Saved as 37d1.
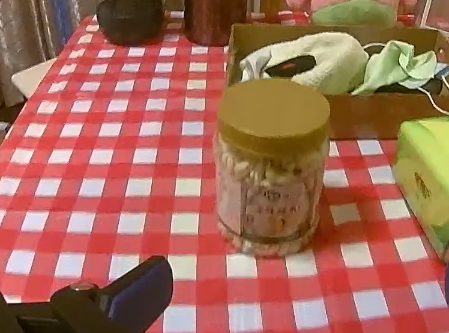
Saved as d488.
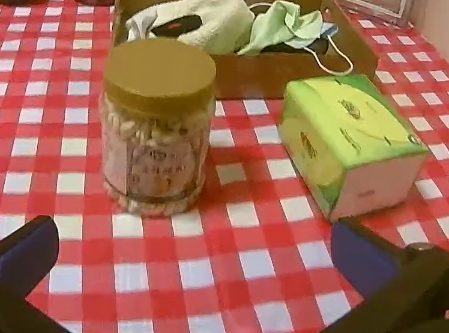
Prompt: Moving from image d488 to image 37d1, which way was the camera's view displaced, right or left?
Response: left

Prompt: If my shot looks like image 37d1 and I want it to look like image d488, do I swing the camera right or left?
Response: right

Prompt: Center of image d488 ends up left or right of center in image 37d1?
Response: right

